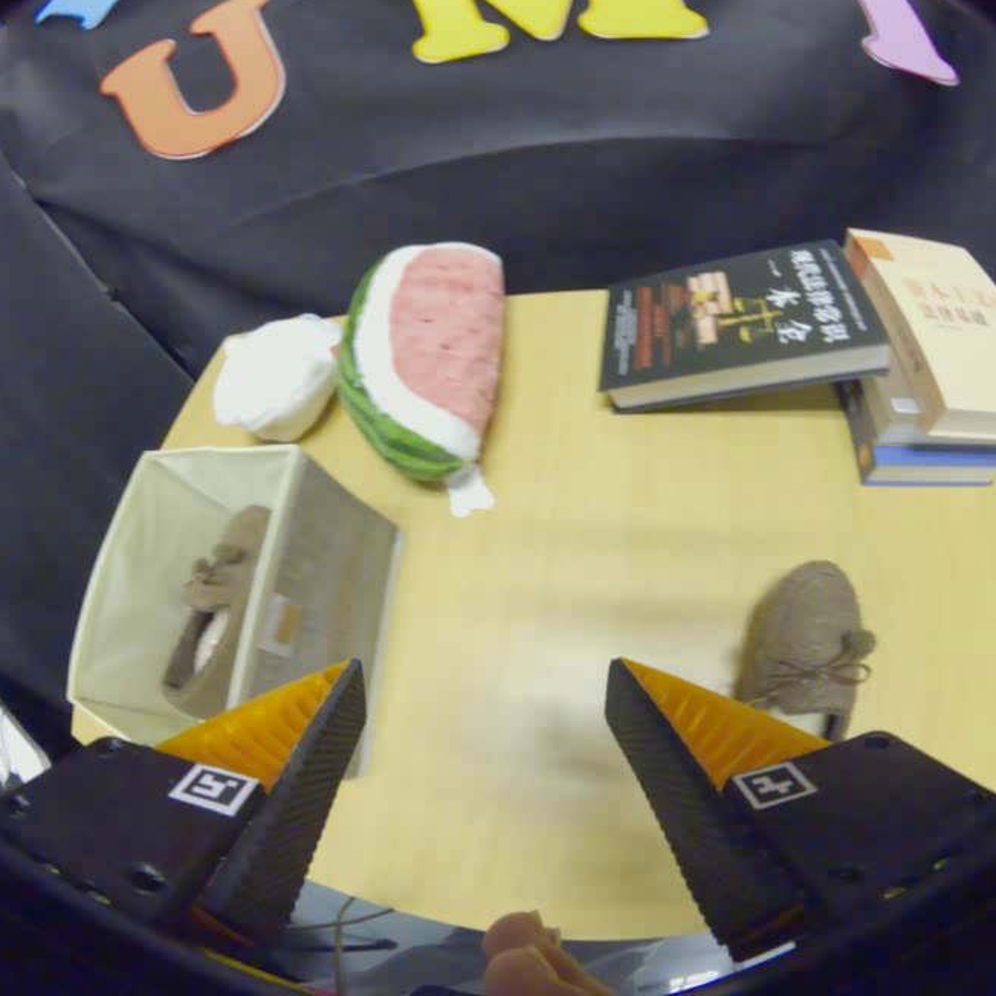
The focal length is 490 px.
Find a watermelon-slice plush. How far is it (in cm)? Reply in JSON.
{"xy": [428, 306], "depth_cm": 43.0}
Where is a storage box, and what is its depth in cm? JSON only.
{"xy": [333, 547], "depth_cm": 33.2}
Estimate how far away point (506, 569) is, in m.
0.40
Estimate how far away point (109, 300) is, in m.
0.71
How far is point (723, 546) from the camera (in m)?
0.36
